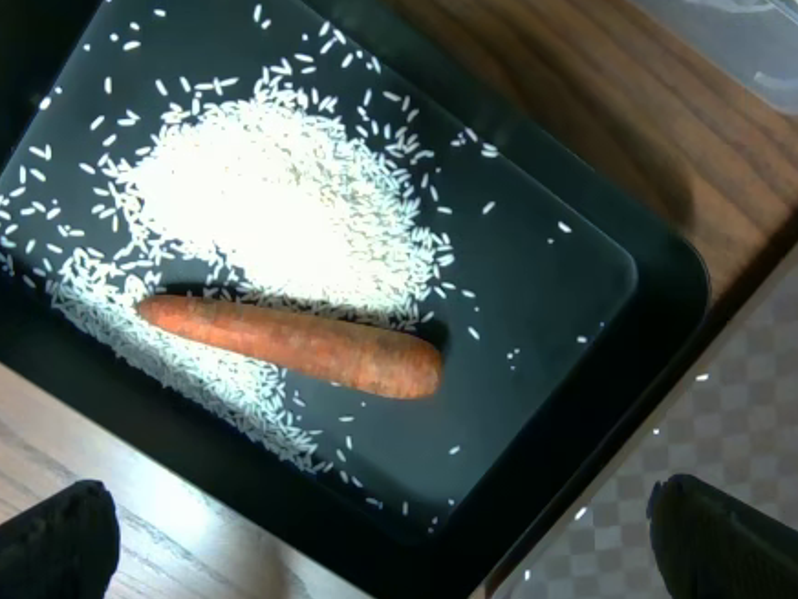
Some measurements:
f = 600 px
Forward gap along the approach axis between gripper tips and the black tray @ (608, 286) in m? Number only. 0.164
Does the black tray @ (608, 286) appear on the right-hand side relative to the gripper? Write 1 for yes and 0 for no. 1
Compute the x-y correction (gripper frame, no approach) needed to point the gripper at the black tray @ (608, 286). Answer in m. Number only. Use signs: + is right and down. 0.100, 0.036
